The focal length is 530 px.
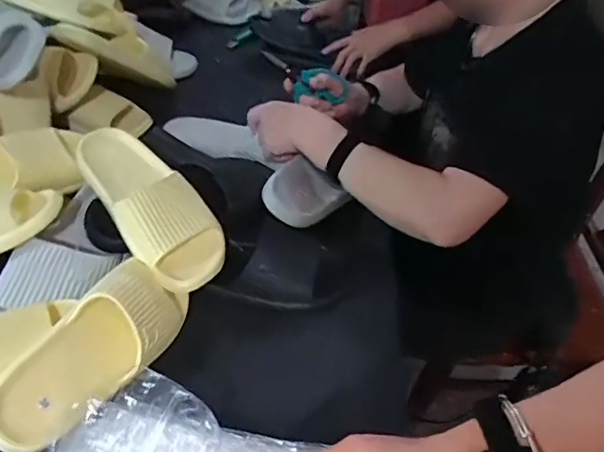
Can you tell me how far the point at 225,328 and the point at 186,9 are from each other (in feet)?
3.369

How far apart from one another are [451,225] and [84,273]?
1.453ft

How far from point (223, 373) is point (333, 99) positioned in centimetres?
48.7

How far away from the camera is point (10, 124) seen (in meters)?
0.789

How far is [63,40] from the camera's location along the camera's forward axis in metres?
0.863

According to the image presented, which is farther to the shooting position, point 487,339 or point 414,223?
point 487,339

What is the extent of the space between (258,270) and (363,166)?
18.5 cm

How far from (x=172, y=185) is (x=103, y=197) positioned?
87 mm

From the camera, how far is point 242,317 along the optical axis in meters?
0.673

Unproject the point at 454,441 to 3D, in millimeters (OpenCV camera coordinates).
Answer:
(112, 159, 389)

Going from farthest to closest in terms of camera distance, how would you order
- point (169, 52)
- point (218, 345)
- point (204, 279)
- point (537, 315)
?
point (169, 52)
point (537, 315)
point (218, 345)
point (204, 279)

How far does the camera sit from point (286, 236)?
2.245 ft

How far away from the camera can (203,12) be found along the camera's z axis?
1.387 m

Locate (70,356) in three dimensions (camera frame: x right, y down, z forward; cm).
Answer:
(-23.5, 13.3, 53.6)

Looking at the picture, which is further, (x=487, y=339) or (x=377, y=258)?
(x=487, y=339)

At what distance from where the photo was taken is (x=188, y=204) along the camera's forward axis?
641 mm

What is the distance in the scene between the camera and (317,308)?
2.208ft

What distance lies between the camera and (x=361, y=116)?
38.48 inches

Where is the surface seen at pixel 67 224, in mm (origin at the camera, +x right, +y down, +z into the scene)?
(-299, -2, 674)

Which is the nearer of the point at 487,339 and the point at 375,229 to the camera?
the point at 375,229

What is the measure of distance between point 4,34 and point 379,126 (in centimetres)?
63.0

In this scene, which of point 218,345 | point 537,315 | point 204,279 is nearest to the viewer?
point 204,279

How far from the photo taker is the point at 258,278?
0.651 meters
